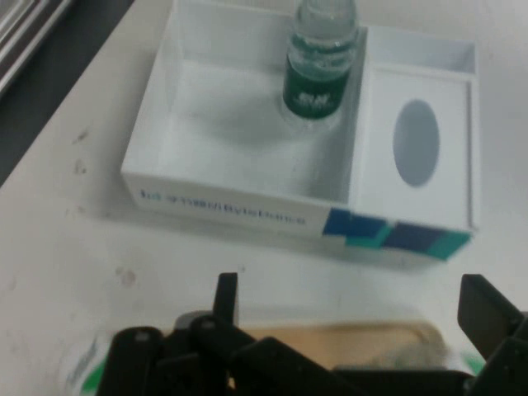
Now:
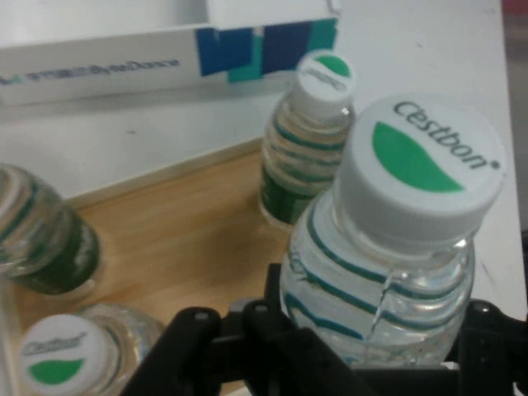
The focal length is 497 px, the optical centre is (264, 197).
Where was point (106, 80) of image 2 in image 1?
[233, 216]
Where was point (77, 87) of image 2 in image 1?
[206, 215]
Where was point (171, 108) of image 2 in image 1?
[283, 254]
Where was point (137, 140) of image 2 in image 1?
[243, 277]
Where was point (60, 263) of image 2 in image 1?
out of view
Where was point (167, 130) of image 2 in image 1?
[273, 275]
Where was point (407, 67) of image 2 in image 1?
[526, 279]
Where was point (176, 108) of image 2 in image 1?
[288, 255]
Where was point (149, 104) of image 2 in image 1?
[264, 244]
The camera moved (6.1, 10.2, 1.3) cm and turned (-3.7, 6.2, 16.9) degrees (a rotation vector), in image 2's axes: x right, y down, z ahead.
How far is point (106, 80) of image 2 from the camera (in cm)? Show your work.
Match in image 1: (233, 216)
Lens distortion: small
Corrected for the turn = (233, 216) rotated by (3.7, -6.2, -16.9) degrees = (182, 201)
Parallax in y = 201 − 80 = 121 px
Pixels from centre = 201 − 197 = 4 px
Depth = (focal length × move down − pixels from centre × move ahead) ÷ parallax = (497 × 10.2 − 4 × 1.3) ÷ 121 = (5069.4 − 5.2) ÷ 121 = 5064.2 ÷ 121 = 41.9 cm
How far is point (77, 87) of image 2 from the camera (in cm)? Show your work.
Match in image 1: (206, 215)
Lens distortion: small
Corrected for the turn = (206, 215) rotated by (3.7, -6.2, -16.9) degrees = (155, 208)
Parallax in y = 208 − 87 = 121 px
Pixels from centre = 208 − 197 = 11 px
Depth = (focal length × move down − pixels from centre × move ahead) ÷ parallax = (497 × 10.2 − 11 × 1.3) ÷ 121 = (5069.4 − 14.3) ÷ 121 = 5055.1 ÷ 121 = 41.8 cm
